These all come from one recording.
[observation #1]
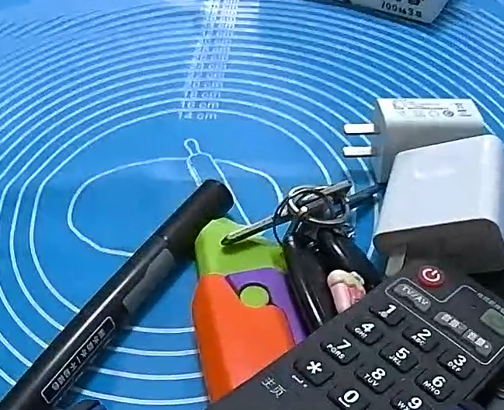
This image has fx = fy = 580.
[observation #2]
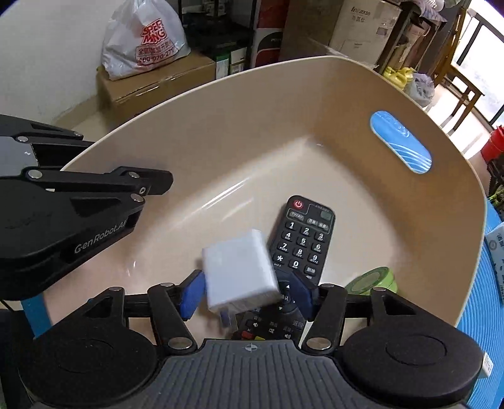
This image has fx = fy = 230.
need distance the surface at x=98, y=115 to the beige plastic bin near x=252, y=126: 107.3 cm.
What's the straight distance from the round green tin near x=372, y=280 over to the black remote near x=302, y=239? 7.0 cm.
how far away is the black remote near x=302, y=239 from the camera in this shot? 19.8 cm.
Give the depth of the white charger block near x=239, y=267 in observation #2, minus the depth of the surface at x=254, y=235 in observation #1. -9.4 cm.
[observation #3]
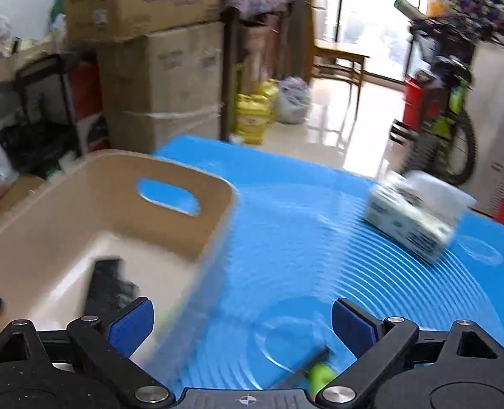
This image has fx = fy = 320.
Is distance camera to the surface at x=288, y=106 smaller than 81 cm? No.
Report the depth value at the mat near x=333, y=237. 41.9 cm.
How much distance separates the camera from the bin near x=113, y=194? 36.6 cm.
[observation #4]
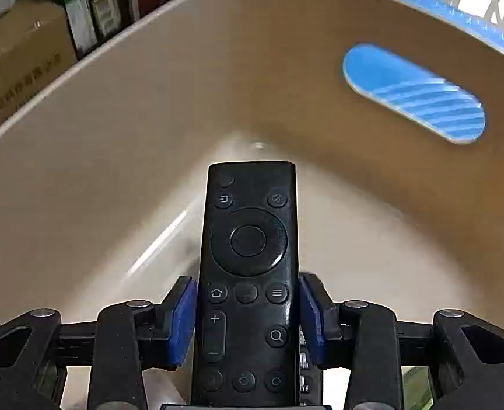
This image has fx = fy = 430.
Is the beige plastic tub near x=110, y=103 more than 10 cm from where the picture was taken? Yes.
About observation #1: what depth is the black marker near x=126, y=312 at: 20.6 cm.
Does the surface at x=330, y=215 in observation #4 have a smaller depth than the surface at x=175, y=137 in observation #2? No.
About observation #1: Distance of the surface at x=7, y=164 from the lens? 28.2 cm.
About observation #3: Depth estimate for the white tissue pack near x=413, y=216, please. 38.2 cm.
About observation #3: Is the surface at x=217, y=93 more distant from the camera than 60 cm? Yes.
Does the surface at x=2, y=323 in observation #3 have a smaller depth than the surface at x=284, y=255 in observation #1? No.
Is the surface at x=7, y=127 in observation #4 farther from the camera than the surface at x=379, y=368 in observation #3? Yes.
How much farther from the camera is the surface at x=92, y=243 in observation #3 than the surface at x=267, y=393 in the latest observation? 24.8 cm.
